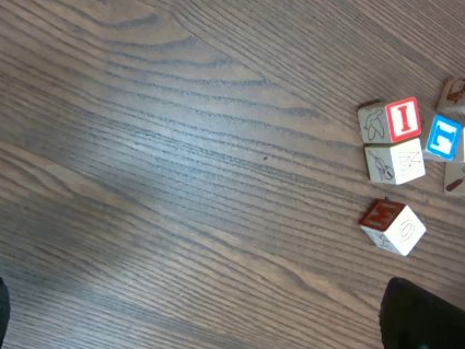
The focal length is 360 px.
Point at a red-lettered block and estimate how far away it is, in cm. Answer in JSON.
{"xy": [391, 224], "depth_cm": 27.5}
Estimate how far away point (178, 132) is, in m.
0.255
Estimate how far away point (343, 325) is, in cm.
30.6
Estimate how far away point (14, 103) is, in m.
0.225
